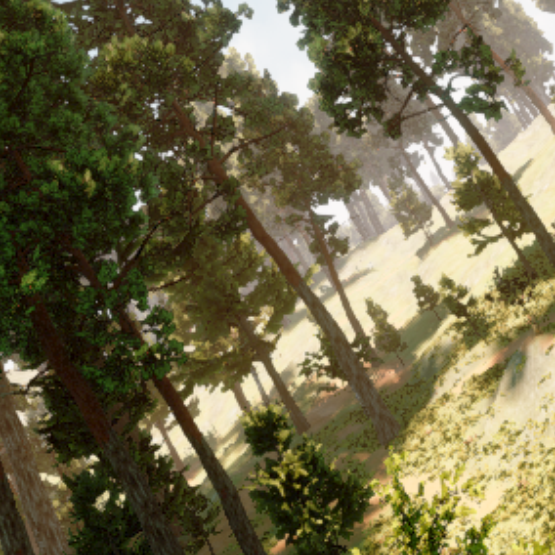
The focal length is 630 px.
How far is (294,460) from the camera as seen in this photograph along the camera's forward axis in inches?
718

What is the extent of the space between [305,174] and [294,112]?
498 cm

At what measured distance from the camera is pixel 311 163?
47.8m

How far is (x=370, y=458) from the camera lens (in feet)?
105

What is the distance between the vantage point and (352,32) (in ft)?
76.9

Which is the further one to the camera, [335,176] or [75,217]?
[335,176]

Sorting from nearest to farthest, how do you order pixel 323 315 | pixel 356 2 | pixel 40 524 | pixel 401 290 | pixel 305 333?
pixel 356 2 → pixel 323 315 → pixel 40 524 → pixel 401 290 → pixel 305 333

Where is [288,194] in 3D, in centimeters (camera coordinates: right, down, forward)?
(90, -615, 4448)

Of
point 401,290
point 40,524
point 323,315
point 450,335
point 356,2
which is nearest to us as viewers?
point 356,2

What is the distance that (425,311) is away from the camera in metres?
49.6

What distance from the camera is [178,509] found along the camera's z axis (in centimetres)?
2964

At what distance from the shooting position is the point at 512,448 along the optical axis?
837 inches

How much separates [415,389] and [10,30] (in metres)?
26.8

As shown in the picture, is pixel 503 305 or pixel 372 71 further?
pixel 503 305

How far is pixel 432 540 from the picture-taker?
10.8 meters

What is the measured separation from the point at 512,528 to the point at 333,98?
16.8 metres

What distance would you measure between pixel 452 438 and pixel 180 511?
473 inches

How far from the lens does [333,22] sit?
81.6 ft

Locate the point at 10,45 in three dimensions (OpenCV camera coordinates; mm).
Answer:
(-8729, -7709, 20342)

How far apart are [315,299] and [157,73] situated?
46.5 ft

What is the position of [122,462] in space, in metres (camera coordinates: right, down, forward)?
(-4.58, 5.33, 21.00)

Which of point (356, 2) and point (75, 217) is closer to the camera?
point (75, 217)

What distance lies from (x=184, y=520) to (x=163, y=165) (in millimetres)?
18646
